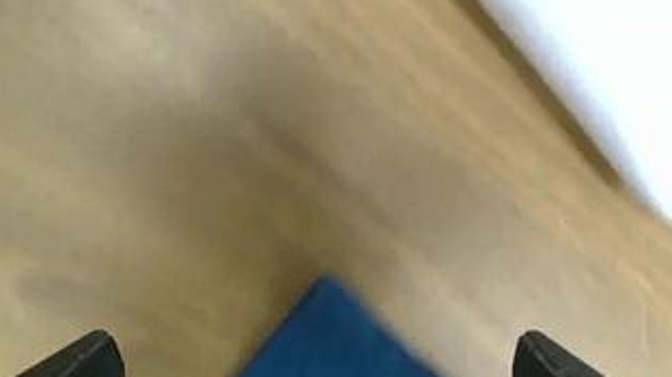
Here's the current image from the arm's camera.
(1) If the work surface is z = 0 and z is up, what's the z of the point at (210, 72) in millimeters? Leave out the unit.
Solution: 0
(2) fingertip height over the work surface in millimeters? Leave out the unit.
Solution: 49
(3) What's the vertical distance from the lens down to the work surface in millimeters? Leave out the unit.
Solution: 193
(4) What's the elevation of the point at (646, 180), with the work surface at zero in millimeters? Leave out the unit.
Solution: 19
